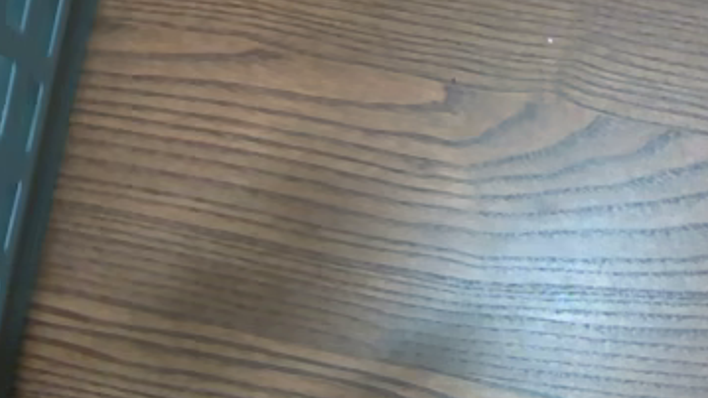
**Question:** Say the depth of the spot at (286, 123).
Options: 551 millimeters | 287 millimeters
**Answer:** 287 millimeters

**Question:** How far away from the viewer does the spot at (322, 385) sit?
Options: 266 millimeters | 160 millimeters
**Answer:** 266 millimeters

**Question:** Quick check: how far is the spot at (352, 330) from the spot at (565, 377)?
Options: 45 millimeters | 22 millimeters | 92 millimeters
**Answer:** 92 millimeters

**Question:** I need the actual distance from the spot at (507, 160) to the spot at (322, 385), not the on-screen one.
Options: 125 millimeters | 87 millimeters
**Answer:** 125 millimeters

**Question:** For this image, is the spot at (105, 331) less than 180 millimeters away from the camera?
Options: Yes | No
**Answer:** No

